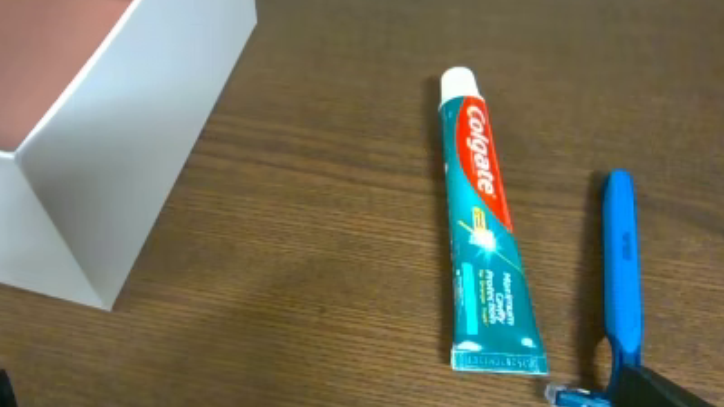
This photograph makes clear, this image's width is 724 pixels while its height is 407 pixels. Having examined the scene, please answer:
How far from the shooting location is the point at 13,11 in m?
0.326

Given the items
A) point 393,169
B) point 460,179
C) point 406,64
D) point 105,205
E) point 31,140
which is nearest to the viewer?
point 31,140

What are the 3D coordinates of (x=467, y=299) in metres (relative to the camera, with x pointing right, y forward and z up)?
(0.038, 0.224, -0.035)

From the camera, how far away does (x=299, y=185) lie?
0.264 metres

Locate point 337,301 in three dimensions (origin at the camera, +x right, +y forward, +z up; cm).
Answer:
(-1.0, 23.1, -3.8)

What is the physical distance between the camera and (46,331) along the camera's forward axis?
21.4 cm

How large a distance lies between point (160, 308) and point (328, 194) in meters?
0.087

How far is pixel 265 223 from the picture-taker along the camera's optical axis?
25.1 cm

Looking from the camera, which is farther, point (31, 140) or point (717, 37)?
point (717, 37)

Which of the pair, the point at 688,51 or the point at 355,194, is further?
the point at 688,51

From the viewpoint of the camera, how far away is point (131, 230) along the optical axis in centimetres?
22.6

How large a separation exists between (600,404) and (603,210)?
9.1cm

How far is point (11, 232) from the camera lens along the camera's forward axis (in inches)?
7.11

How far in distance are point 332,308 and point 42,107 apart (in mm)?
182

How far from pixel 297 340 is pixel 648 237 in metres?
0.153

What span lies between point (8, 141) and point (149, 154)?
96mm

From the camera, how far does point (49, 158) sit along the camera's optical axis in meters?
0.162

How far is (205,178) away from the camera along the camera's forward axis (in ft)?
0.862

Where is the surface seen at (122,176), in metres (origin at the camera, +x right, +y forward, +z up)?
(-0.088, 0.208, 0.010)

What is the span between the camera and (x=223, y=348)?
216 mm

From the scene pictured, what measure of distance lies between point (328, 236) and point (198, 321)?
64 mm

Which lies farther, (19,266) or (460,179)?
(460,179)

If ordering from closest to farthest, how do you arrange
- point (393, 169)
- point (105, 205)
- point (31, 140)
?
point (31, 140) → point (105, 205) → point (393, 169)
